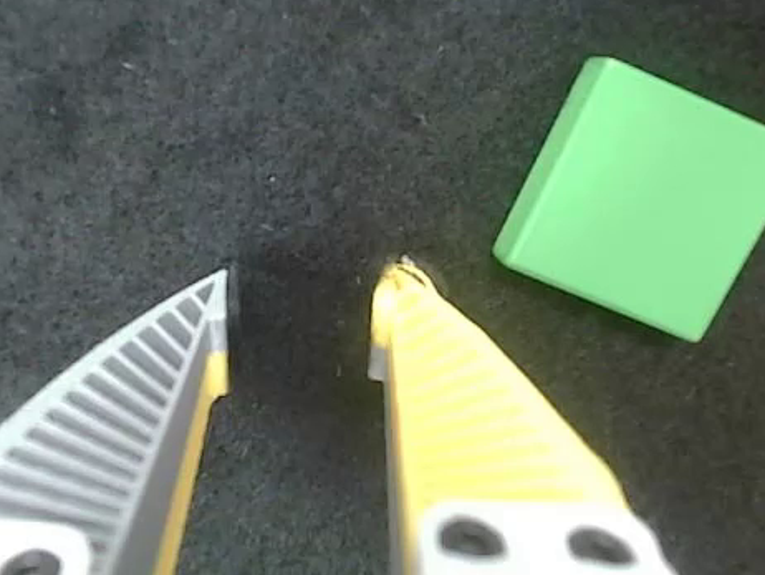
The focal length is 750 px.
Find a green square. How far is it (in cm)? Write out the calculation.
Position in the image: (651, 199)
Endpoints: (538, 152), (753, 248)
Size in pixels = √((753 − 538)² + (248 − 152)²) = 235 px
Real size ≈ 3.9 cm
Distance = focal length × real size / size in pixels = 750 × 3.9 / 235 = 12.4 cm
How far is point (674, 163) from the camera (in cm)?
12.6
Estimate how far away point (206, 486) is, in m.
0.15
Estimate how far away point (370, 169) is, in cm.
13.6
